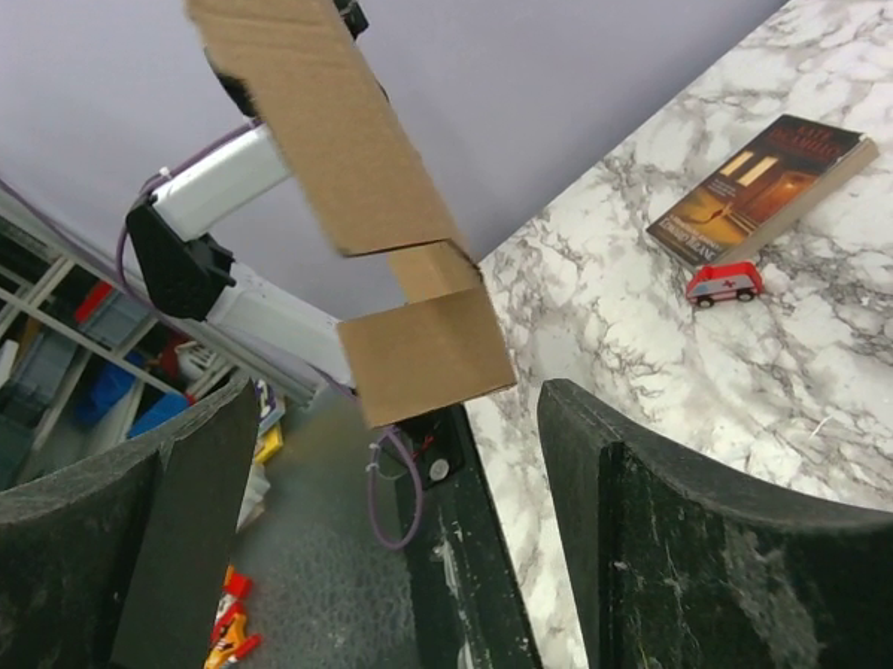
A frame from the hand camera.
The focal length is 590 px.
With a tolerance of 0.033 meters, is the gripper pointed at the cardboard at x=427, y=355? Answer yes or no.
yes
